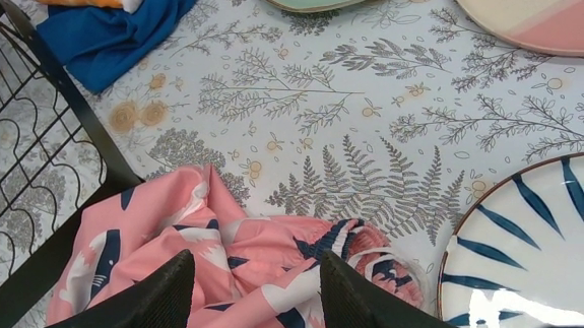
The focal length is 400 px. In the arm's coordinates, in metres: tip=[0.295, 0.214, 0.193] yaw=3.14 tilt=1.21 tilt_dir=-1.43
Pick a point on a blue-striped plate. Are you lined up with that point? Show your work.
Blue-striped plate: at (522, 264)
Where the gripper would land, going straight down: (344, 297)
Offset right in the image ~ 0.121 m
Offset up in the image ~ 0.016 m
Image right, in the arm's axes = (cos(yaw), sin(yaw)) = (cos(3.14), sin(3.14)) = (-1.000, 0.002)
Image up, in the arm's axes = (-sin(yaw), cos(yaw)) = (-0.002, -1.000)
Move = offset right * image right + offset up * image up = 0.121 * (-1.000, 0.002) + 0.016 * (-0.002, -1.000) = (-0.121, -0.016) m
Target = tip + move = (0.295, 0.214) + (-0.121, -0.016) = (0.174, 0.198) m
Distance to move = sqrt((-0.121)**2 + (-0.016)**2) = 0.122 m
Lined up (within 0.02 m)? 0.122 >= 0.02, so no
